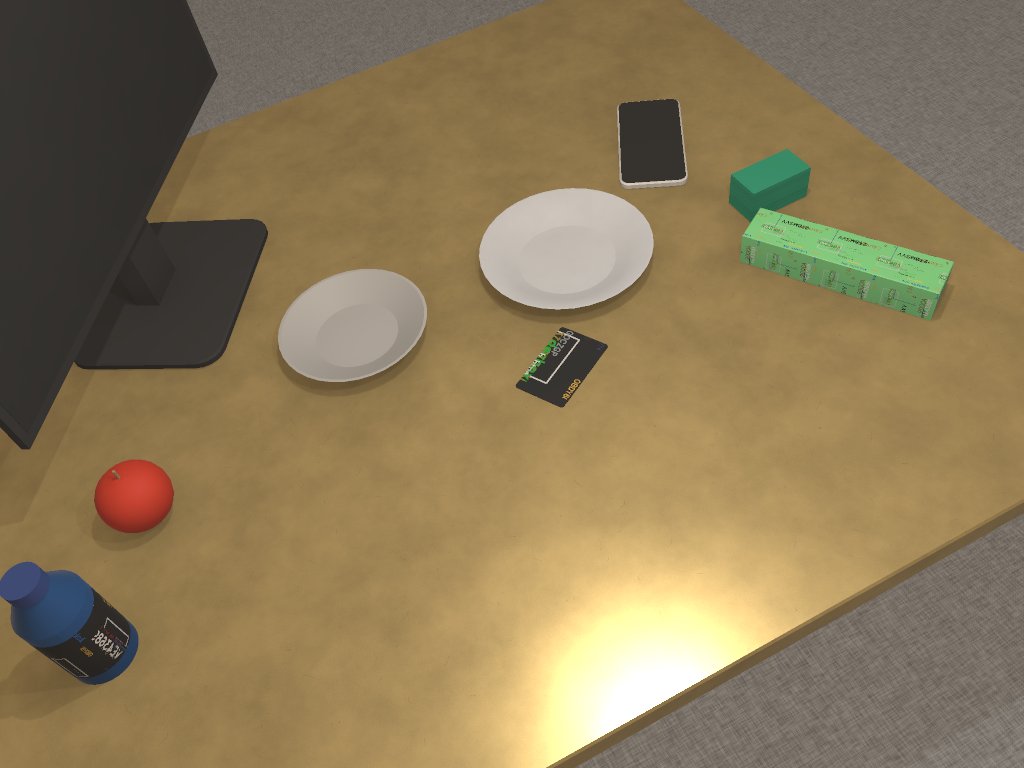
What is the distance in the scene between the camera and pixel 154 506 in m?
0.778

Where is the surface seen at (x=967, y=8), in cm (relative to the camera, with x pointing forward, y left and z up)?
(239.4, -120.8, 99.6)

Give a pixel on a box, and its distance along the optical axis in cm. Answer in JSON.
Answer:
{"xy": [846, 263], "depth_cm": 85.3}

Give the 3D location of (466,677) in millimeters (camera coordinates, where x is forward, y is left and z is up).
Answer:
(688, 35, -224)

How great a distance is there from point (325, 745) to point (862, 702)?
37.68 inches

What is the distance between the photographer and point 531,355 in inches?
34.64

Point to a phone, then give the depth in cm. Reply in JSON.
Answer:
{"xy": [651, 144], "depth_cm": 104.5}

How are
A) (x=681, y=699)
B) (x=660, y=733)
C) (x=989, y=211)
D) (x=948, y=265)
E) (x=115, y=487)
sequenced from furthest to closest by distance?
(x=989, y=211), (x=660, y=733), (x=948, y=265), (x=115, y=487), (x=681, y=699)

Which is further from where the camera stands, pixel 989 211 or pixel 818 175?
pixel 989 211

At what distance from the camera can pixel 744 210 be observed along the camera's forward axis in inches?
37.61

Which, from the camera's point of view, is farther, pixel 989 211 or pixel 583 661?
pixel 989 211

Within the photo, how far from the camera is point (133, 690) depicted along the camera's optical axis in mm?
715

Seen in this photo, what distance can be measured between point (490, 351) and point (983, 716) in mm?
961

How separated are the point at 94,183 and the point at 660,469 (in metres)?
0.587

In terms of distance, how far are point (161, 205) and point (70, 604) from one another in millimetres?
594

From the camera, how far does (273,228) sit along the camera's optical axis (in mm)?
1050

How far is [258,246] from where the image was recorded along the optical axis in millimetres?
1018

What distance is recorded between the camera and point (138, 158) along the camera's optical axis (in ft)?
3.023

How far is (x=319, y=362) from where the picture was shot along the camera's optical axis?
0.899 m
